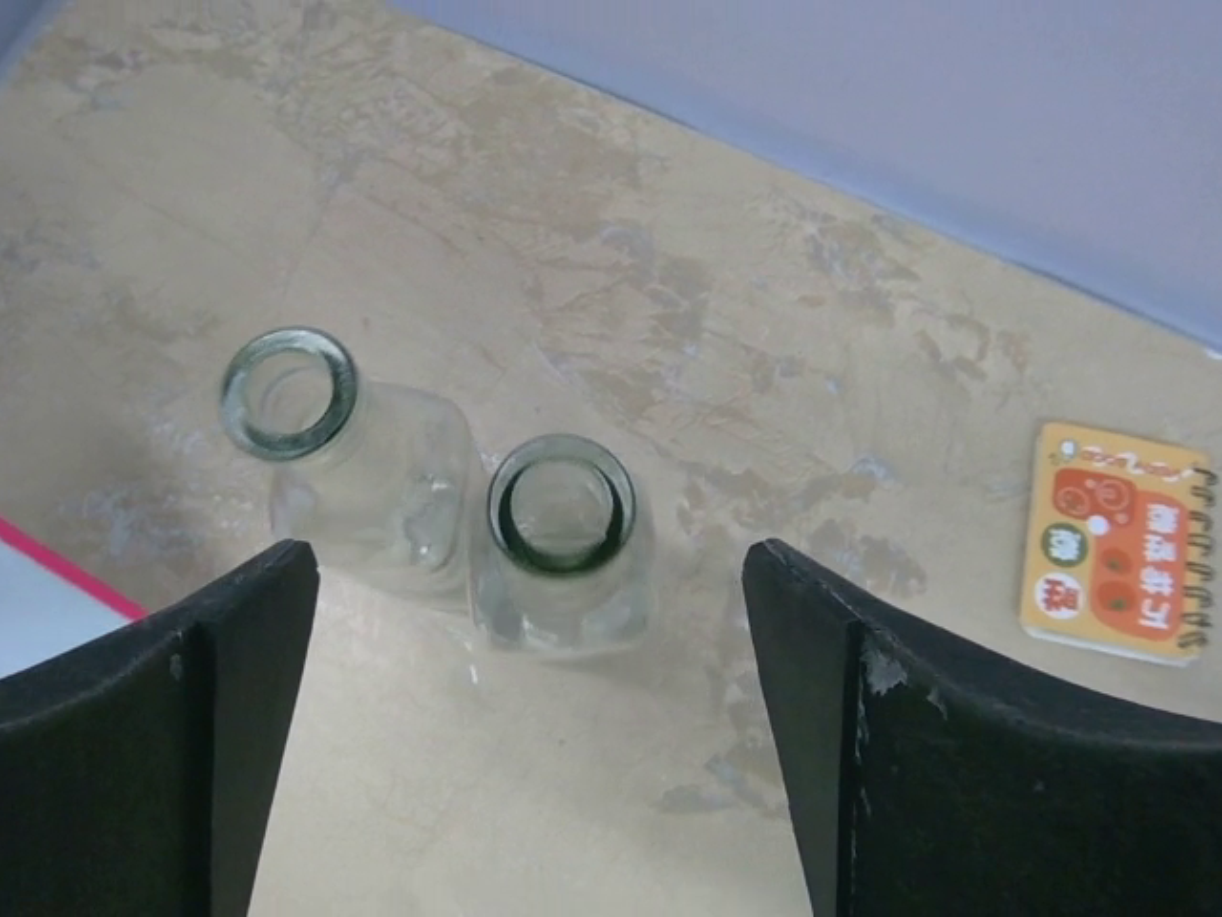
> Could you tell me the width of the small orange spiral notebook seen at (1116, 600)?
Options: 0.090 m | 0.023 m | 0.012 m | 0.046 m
0.090 m
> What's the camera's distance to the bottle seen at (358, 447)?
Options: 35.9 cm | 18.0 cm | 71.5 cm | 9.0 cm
18.0 cm
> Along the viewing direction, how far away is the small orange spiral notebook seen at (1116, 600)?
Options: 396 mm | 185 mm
396 mm
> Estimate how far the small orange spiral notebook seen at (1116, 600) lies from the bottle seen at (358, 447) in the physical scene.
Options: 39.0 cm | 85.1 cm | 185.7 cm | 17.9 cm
39.0 cm
